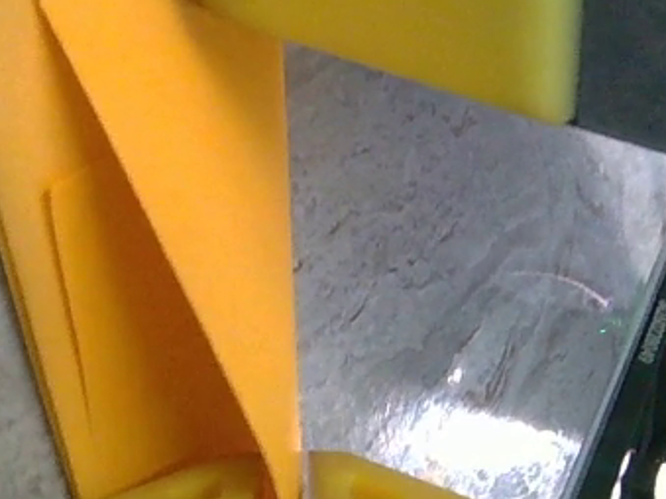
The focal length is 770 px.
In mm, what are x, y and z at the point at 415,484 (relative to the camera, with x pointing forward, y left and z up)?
(83, -8, -24)

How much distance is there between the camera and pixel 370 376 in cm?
13.5

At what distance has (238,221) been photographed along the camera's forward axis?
91 mm

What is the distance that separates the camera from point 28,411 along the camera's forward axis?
0.07 meters

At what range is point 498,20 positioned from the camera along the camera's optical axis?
0.214 feet

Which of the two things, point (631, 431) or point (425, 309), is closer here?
point (425, 309)

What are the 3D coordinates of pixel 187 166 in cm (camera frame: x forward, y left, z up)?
(8.3, 1.6, 0.9)

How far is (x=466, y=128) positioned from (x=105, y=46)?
9.8 cm

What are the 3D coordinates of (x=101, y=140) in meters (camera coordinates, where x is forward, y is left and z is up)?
(0.074, 0.023, 0.011)

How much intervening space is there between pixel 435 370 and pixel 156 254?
9.0 centimetres

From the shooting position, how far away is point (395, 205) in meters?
0.13

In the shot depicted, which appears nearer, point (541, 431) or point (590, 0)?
point (590, 0)

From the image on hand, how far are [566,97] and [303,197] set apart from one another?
0.05 metres

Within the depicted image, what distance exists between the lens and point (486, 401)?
18.6 cm

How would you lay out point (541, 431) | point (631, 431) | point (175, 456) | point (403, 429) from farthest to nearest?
point (631, 431), point (541, 431), point (403, 429), point (175, 456)

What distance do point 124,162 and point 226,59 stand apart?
19mm

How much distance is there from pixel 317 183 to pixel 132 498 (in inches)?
2.06

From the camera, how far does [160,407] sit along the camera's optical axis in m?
0.09

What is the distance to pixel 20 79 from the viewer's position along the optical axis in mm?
66

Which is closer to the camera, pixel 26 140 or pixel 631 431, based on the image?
pixel 26 140

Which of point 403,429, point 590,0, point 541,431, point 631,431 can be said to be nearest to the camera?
point 590,0

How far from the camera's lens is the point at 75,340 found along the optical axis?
7.5 cm

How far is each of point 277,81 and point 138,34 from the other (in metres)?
0.02
